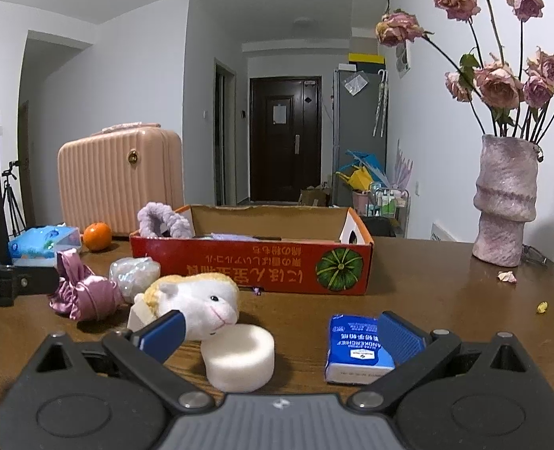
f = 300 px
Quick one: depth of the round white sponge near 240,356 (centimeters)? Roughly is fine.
about 20 cm
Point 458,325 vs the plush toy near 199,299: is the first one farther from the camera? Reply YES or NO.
YES
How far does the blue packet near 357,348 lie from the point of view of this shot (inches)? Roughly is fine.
about 9 in
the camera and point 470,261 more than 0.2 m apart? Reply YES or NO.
YES
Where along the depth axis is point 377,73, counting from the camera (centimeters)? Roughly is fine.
about 260 cm
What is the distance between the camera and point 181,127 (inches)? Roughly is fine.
about 104 in
